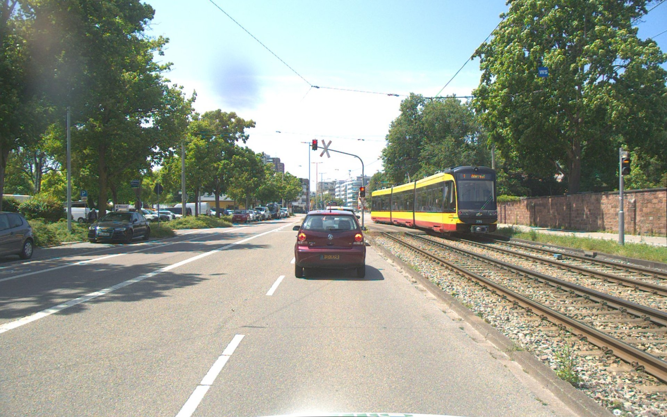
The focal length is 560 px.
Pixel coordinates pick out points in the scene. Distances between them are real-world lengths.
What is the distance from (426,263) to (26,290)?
1011 cm

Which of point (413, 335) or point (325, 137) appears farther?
point (325, 137)

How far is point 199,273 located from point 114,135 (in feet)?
68.6

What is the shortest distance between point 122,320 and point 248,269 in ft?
21.5

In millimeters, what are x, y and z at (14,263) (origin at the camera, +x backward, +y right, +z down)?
(-17149, -9934, 1713)

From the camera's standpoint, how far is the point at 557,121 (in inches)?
1226

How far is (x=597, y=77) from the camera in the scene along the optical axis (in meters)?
33.3

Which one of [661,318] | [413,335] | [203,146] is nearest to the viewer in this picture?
[413,335]

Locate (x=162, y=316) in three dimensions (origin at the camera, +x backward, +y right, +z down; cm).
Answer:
(-799, -252, 151)

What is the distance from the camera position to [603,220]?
30140 millimetres

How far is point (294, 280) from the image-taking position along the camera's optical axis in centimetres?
1201

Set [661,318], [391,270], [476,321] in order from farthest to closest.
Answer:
[391,270] > [661,318] > [476,321]

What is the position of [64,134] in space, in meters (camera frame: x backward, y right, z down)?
(-30.84, -15.09, -3.69)

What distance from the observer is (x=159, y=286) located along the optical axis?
1092 cm

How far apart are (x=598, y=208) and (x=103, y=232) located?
25601 millimetres

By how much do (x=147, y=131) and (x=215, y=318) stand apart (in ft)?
84.0

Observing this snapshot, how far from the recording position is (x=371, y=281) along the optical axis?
39.2 feet

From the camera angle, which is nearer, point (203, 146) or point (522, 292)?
point (522, 292)

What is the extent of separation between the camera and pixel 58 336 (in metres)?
6.60

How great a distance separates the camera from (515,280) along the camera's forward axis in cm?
1264

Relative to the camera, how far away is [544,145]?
32.8 m

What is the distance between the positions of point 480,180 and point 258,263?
16.6 meters

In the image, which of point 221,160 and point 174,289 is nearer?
point 174,289
